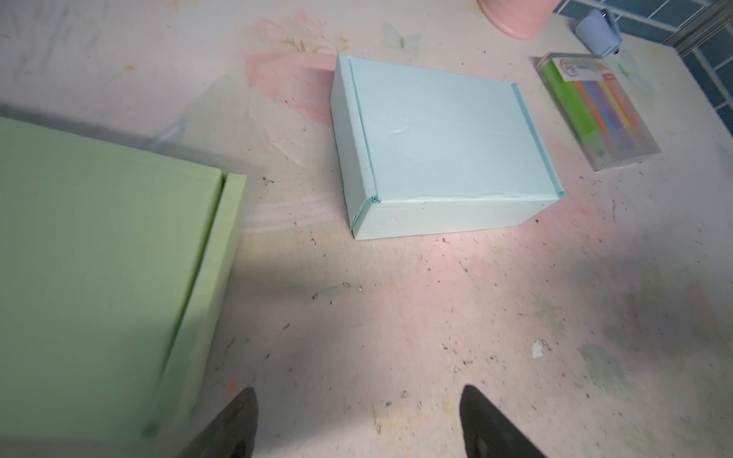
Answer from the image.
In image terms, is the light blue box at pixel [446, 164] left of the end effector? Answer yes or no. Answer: No.
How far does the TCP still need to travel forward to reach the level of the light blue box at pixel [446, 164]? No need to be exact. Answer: 11 centimetres.
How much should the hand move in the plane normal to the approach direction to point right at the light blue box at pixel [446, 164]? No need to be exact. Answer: 6 centimetres to the right; 6 centimetres up.
